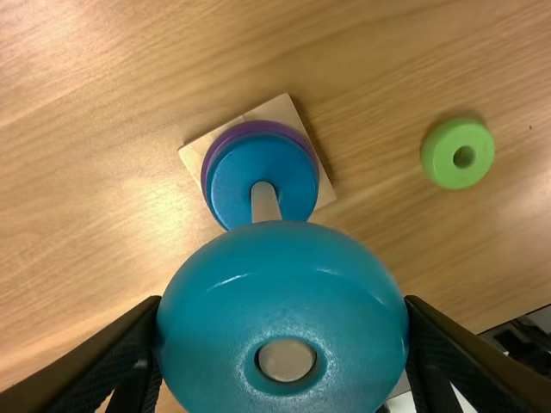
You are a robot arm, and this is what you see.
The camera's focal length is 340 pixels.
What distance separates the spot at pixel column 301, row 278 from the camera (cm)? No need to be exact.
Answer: roughly 7 cm
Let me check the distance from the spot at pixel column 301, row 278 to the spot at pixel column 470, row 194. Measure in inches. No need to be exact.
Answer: roughly 10 in
